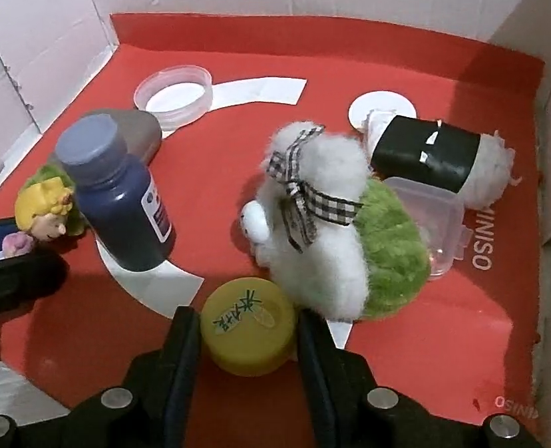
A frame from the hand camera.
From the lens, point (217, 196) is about one hundred sixty-nine millimetres away.
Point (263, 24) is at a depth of two hundred four millimetres.
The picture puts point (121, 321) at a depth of one hundred thirty-seven millimetres.
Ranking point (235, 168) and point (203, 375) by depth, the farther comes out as point (235, 168).
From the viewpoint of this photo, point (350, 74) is two hundred two millimetres away.
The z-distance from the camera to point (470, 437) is seventy millimetres.
